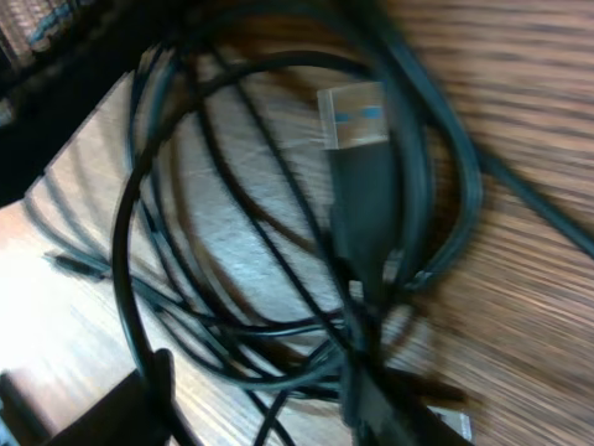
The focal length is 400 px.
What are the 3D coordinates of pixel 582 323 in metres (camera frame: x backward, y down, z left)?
(-0.087, 0.021, -0.058)

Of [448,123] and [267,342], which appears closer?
[448,123]

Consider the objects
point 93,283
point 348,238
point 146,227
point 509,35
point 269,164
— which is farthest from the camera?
point 93,283

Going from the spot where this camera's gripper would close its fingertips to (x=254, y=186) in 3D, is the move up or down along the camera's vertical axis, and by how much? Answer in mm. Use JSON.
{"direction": "up", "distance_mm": 46}

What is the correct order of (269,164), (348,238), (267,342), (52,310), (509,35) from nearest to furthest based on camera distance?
(509,35)
(348,238)
(269,164)
(267,342)
(52,310)

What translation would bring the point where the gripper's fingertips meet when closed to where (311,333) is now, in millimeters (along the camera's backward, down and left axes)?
(-37, 1, -12)

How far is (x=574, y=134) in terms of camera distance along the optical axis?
78mm

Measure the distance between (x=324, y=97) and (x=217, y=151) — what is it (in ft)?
0.150

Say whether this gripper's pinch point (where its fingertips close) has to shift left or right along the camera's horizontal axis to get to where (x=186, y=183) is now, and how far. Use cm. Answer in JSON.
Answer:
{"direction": "left", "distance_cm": 3.4}

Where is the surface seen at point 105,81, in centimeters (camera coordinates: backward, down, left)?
(-10.5, -3.9, 5.2)

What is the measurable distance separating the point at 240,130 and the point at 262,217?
0.093 ft

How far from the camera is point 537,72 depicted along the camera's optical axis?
3.10 inches

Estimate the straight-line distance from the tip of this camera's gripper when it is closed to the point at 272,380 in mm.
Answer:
54

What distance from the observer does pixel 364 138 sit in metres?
0.095

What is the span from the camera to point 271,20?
108mm

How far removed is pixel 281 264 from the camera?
0.130 metres

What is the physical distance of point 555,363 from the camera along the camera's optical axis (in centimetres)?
9.2

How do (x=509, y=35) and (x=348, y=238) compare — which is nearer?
(x=509, y=35)

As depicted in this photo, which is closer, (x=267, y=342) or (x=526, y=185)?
(x=526, y=185)

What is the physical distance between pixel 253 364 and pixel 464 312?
0.085m

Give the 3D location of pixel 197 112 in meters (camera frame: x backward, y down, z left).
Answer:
(-0.132, -0.037, 0.034)

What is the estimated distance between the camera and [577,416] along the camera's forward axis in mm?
92

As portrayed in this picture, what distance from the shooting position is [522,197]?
0.085 meters

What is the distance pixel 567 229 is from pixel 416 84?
0.042 meters

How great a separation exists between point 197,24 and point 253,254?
0.075 meters

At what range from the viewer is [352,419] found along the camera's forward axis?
3.65 inches

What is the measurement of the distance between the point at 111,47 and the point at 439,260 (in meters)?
0.100
